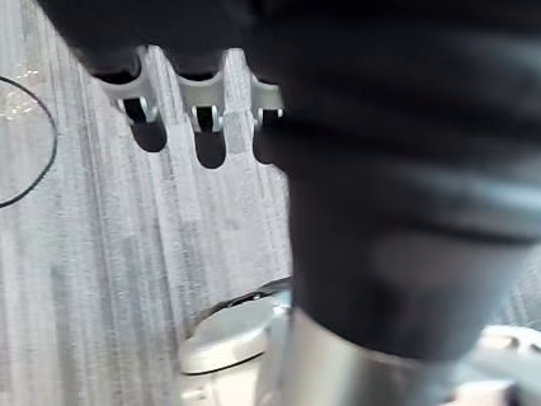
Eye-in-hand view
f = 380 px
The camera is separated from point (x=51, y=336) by 52.9 centimeters.
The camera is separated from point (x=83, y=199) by 58.4 centimeters.
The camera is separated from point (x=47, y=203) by 57.8 centimeters.
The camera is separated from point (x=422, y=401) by 7.9 centimeters.
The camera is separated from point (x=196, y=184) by 61.0 centimeters.
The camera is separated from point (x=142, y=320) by 54.7 centimeters.
